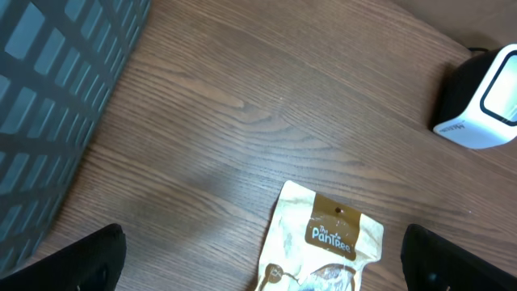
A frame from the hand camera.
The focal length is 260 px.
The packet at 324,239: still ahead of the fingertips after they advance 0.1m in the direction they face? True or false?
True
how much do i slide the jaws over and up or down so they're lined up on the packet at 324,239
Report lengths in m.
0.079m right / 0.168m down
